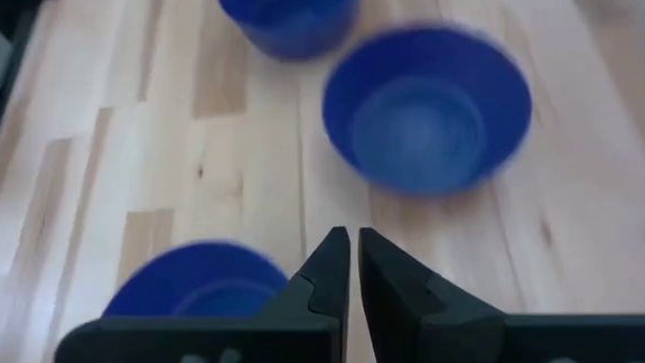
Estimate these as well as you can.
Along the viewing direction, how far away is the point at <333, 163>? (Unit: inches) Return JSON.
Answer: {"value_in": 10.1}
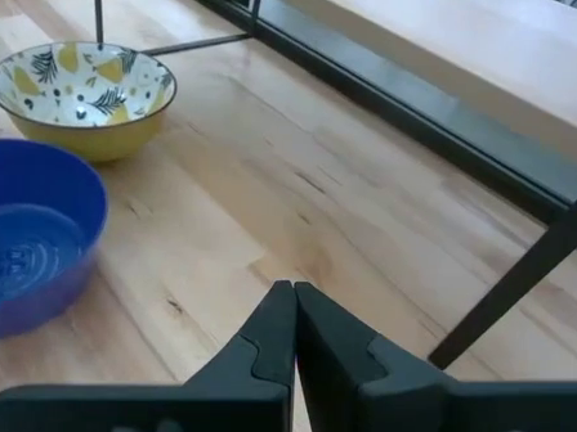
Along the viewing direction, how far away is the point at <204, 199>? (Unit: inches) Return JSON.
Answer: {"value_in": 11.8}
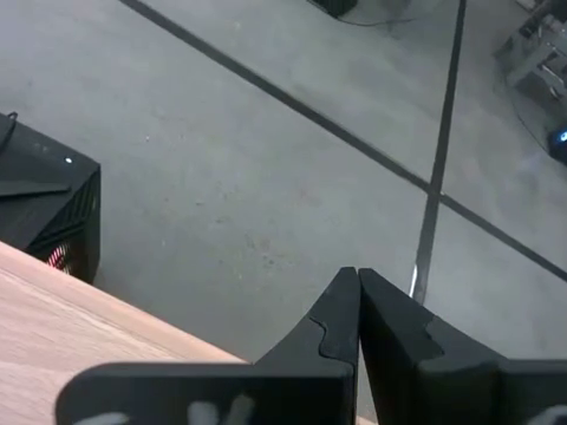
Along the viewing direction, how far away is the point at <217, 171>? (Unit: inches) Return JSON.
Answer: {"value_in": 52.4}
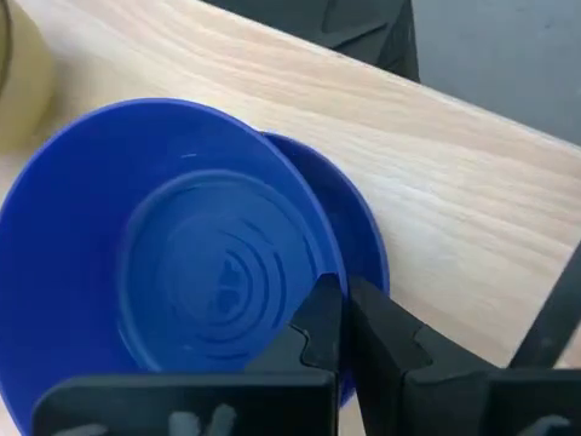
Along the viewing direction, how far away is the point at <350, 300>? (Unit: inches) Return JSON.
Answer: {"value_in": 3.5}
